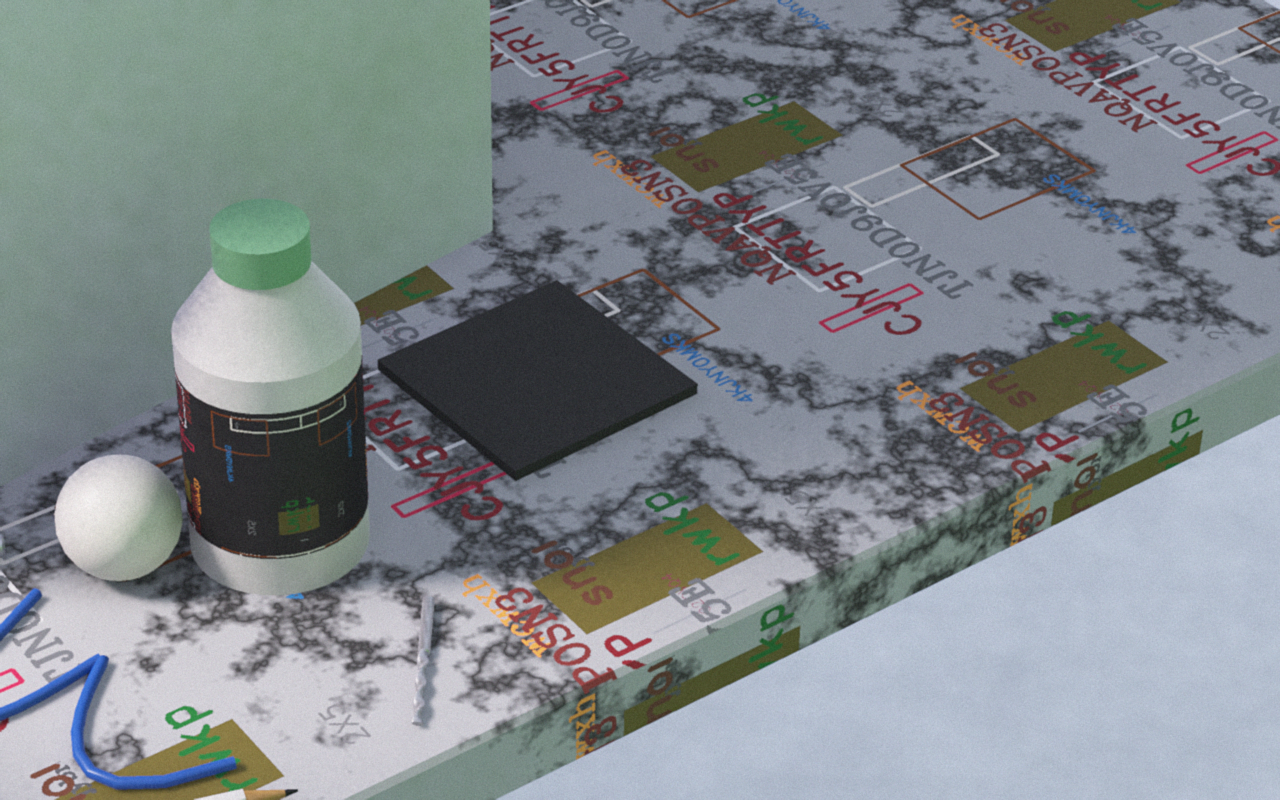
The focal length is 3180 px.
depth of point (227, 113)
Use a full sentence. Seen from the camera, point (227, 113) lies at a depth of 41.2 inches.
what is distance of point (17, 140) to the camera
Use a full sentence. From the look of it, point (17, 140) is 38.8 inches from the camera.
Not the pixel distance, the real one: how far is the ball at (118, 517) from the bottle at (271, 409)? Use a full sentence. The 3D distance between the ball at (118, 517) and the bottle at (271, 409) comes to 2.5 inches.
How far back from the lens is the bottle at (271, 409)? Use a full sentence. The camera sees the bottle at (271, 409) at a depth of 37.9 inches.
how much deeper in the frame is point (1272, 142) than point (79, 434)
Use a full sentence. Point (1272, 142) is farther from the camera than point (79, 434) by 6.6 inches.
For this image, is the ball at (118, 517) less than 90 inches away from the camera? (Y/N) Y.
